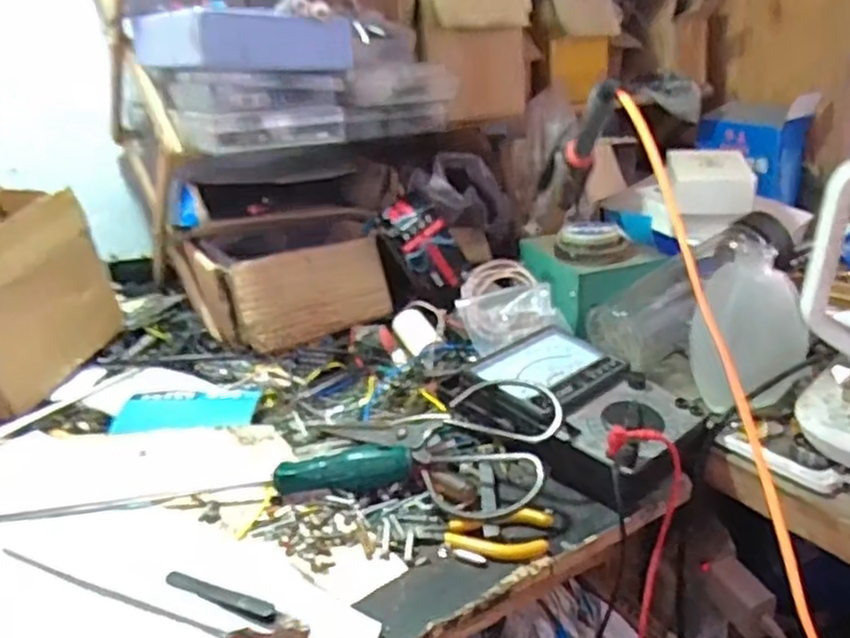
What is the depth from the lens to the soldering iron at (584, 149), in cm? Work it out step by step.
Edges: (610, 78), (562, 207)
Real span across the view: about 12.6 cm
Apparent span = sqrt((610 - 562)^2 + (207 - 78)^2) = 138 px
Focal length: about 720 px
Distance = focal length * real span / apparent span = 720 * 12.6 / 138 = 65.7 cm
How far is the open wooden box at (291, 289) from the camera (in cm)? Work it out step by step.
Edges: (187, 298), (379, 253)
Real span across the view: about 19.7 cm
Apparent span = sqrt((379 - 187)^2 + (298 - 253)^2) = 197 px
Distance = focal length * real span / apparent span = 720 * 19.7 / 197 = 72.0 cm
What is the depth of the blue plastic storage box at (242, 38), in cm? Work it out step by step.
Edges: (132, 38), (352, 38)
Real span across the view: about 19.5 cm
Apparent span = 352 - 132 = 220 px
Distance = focal length * real span / apparent span = 720 * 19.5 / 220 = 63.8 cm
